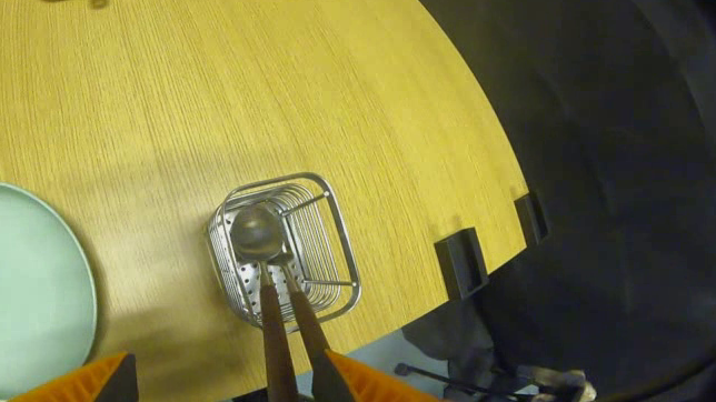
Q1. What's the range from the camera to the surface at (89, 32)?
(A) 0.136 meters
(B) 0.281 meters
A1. B

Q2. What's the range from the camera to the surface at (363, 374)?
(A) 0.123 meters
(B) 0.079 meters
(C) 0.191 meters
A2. A

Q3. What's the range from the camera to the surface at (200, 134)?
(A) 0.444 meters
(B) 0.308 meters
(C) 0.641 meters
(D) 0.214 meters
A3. B

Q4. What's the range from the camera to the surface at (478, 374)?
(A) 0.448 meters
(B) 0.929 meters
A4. B

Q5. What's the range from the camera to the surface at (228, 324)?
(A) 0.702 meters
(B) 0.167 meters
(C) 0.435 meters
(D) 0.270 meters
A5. D

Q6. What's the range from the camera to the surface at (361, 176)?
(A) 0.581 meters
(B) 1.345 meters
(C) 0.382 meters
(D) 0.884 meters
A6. C

